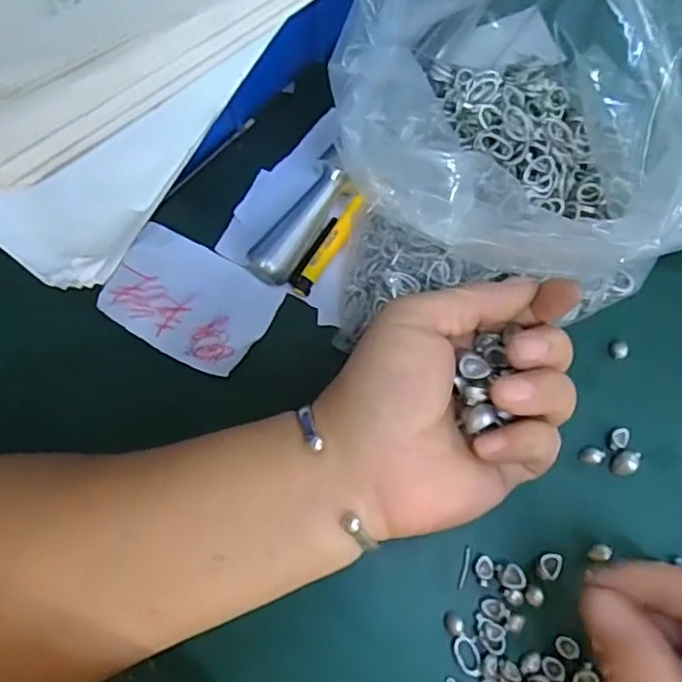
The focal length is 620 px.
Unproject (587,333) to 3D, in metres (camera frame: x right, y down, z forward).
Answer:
(0.117, -0.004, 0.298)

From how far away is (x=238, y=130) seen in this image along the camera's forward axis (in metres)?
0.304

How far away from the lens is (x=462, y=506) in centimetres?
22.6

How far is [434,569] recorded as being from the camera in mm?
275

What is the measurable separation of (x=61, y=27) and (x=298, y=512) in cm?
17.9

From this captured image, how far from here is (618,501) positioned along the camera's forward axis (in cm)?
28.3

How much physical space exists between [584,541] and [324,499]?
5.25 inches

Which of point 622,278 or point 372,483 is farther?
point 622,278

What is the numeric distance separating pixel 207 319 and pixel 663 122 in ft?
0.714

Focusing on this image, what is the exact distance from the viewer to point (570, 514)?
0.914 ft

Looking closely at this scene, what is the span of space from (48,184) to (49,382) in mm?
138

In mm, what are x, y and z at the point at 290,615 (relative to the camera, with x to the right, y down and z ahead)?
(-22, 118, 268)

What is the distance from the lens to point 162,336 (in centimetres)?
28.6

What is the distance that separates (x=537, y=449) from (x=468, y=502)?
0.032m

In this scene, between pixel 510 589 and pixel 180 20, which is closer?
pixel 180 20

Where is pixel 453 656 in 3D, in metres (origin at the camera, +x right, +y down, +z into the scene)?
(0.048, 0.134, 0.267)

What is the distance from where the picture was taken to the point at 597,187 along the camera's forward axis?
278 mm

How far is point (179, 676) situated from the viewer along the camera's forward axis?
10.33 inches

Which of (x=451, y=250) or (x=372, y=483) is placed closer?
(x=372, y=483)

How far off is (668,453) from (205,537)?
0.692 ft

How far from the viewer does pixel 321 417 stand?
0.737 feet
